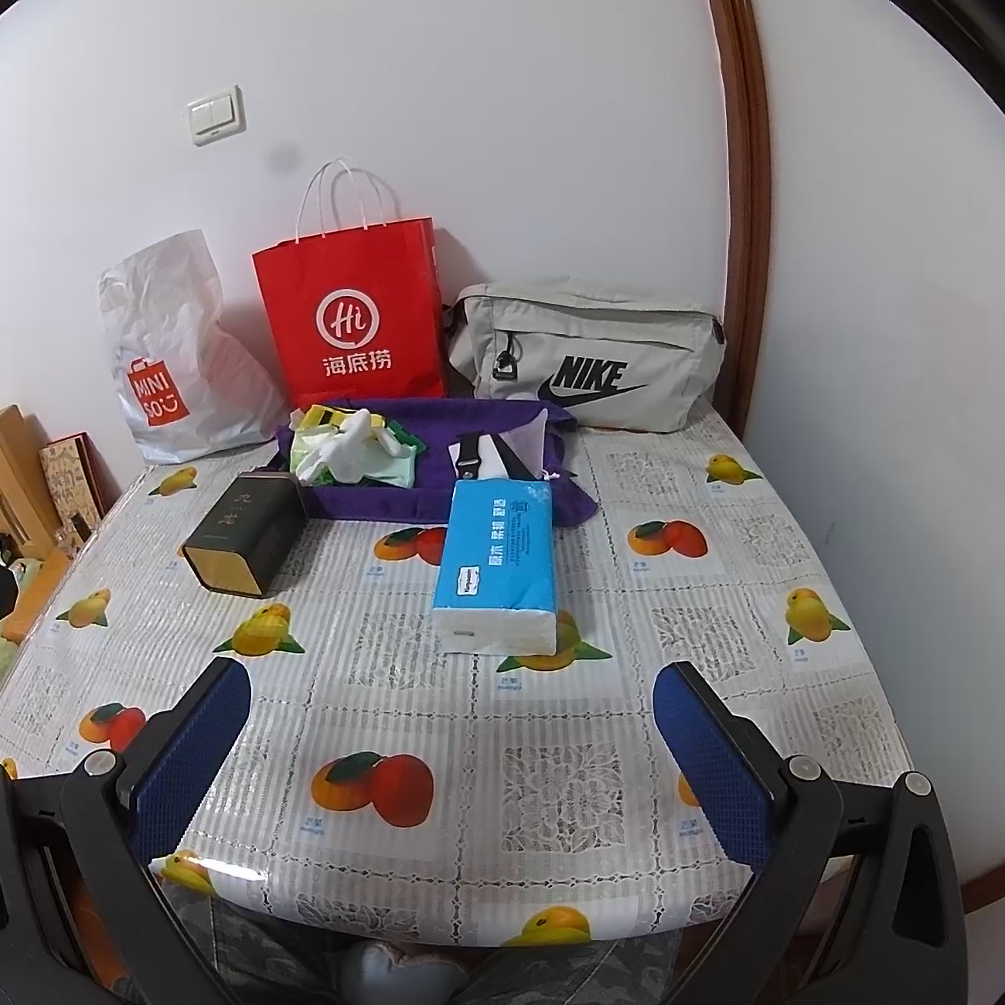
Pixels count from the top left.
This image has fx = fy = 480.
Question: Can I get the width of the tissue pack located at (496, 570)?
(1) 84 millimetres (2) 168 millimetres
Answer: 1

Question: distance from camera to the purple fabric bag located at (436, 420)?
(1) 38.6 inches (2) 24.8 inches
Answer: 2

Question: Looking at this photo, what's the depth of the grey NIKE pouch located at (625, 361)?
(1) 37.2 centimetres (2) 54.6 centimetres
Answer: 2

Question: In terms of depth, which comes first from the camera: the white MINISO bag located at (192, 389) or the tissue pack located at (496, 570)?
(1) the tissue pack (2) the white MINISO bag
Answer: 1

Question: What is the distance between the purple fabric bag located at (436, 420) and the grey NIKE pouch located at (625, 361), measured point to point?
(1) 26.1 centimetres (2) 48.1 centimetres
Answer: 1

